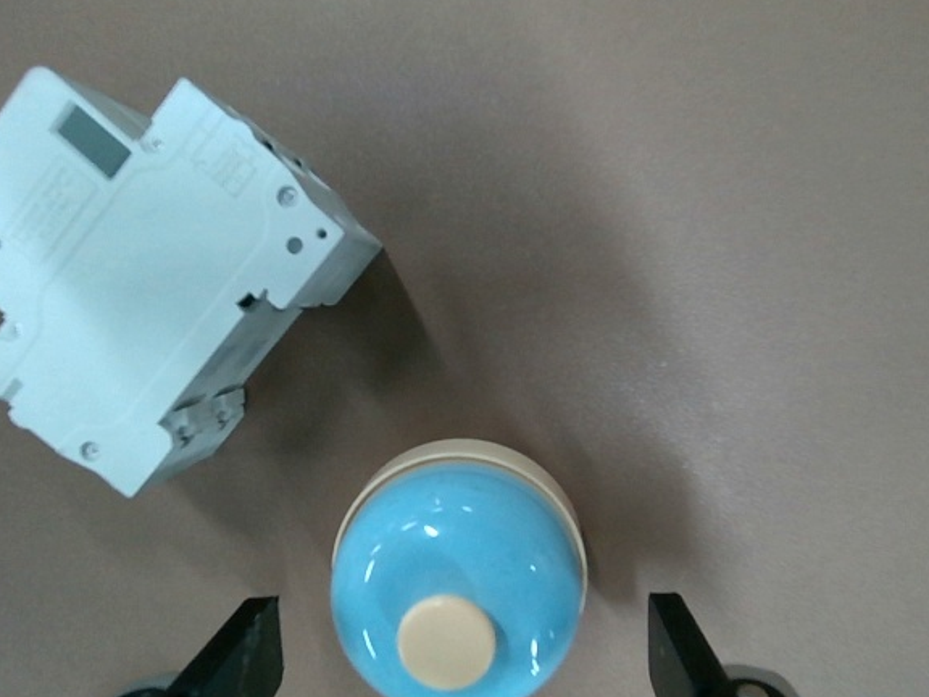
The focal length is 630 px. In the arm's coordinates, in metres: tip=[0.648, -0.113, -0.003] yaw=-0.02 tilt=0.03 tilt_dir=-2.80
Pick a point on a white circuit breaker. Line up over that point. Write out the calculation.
White circuit breaker: pixel (158, 246)
Where the gripper would land: (464, 605)
Offset right in the picture ~ -0.055 m
Offset up in the picture ~ 0.091 m
Picture right, in the arm's axes = (cos(yaw), sin(yaw)) = (cos(-0.02), sin(-0.02)) = (1.000, -0.020)
Picture up, in the arm's axes = (-sin(yaw), cos(yaw)) = (0.020, 1.000)
Move = offset right * picture right + offset up * picture up = -0.055 * (1.000, -0.020) + 0.091 * (0.020, 1.000) = (-0.053, 0.092) m
Target = tip + move = (0.648, -0.113) + (-0.053, 0.092) = (0.595, -0.021) m
Distance to move = sqrt((-0.053)**2 + 0.092**2) = 0.106 m
Already lined up (within 0.02 m)? 0.106 >= 0.02, so no
